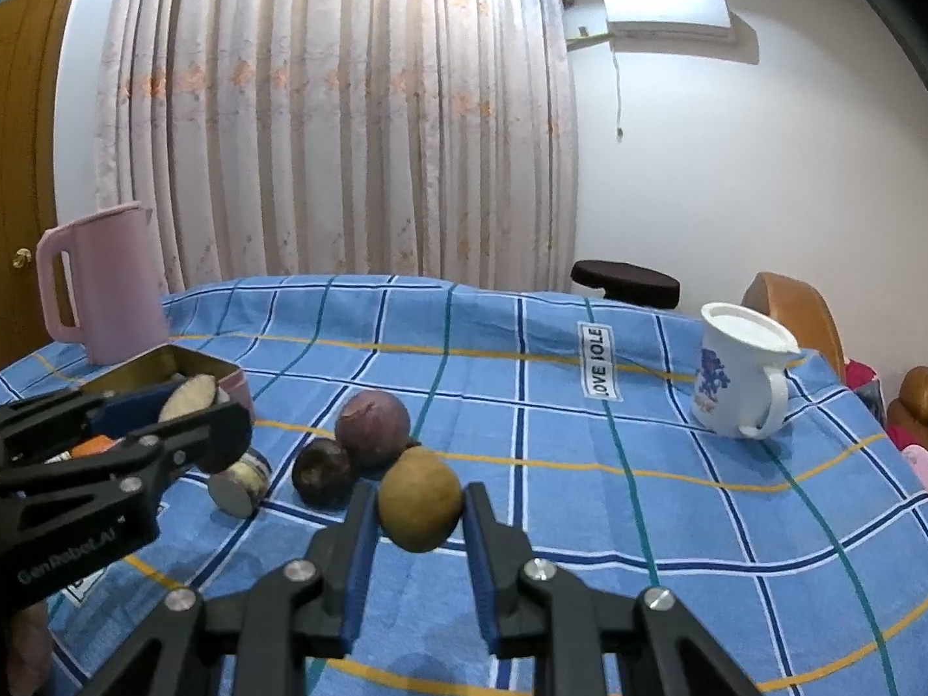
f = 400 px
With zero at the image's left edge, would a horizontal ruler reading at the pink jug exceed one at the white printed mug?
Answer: no
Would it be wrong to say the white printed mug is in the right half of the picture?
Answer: no
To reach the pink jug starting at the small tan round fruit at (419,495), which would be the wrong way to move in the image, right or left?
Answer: right
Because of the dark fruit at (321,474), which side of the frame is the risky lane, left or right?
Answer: left
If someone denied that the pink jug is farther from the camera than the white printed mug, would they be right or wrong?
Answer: wrong
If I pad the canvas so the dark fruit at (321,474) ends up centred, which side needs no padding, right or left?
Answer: right
